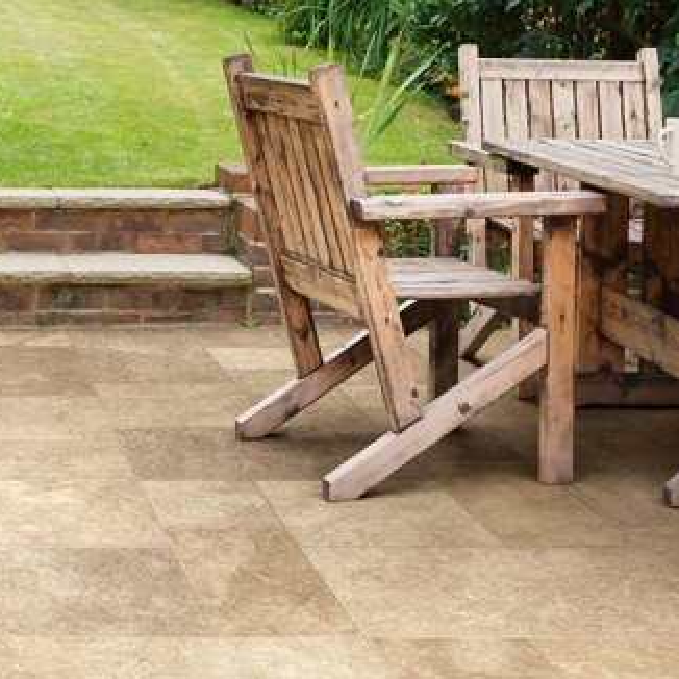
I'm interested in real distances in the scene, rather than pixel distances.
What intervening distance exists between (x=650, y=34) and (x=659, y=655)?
4.98 meters

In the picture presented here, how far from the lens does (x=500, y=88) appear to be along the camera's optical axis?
6203mm

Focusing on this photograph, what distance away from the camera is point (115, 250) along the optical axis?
7.14 metres

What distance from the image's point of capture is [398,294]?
486 cm

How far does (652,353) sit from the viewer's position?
5204mm

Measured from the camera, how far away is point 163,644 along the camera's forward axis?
12.3ft

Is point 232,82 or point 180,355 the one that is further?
point 180,355

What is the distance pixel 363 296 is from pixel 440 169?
42.0 inches

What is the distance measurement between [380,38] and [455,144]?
4208 mm

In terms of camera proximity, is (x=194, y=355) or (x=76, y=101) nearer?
(x=194, y=355)

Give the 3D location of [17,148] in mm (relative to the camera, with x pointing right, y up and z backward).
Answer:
(-1292, 768, -8080)

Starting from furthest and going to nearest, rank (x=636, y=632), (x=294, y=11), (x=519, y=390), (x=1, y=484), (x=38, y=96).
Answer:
(x=294, y=11) → (x=38, y=96) → (x=519, y=390) → (x=1, y=484) → (x=636, y=632)

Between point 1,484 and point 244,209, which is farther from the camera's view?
point 244,209

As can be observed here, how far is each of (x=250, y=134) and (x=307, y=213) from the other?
35 centimetres

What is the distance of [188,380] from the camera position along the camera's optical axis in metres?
6.09

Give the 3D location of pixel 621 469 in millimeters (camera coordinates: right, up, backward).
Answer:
(738, -341, -5221)

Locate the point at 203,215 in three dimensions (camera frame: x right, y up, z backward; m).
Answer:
(-0.49, 0.44, -7.14)

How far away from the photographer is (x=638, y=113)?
6.29 m

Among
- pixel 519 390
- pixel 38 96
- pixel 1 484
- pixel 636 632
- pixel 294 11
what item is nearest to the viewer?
pixel 636 632

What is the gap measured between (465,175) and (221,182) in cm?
180

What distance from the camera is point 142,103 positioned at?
9.19 m

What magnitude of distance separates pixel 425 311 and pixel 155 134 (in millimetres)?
3362

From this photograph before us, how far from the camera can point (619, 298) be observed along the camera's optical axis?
549 centimetres
